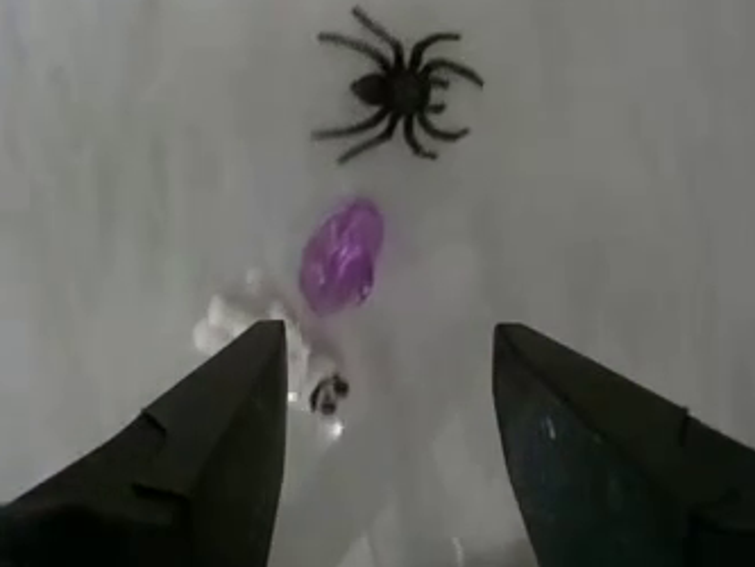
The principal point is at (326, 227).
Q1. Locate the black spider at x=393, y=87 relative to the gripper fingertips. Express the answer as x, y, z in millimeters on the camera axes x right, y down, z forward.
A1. (3, -46, 34)

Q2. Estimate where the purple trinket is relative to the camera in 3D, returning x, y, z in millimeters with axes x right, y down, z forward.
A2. (3, 5, 150)

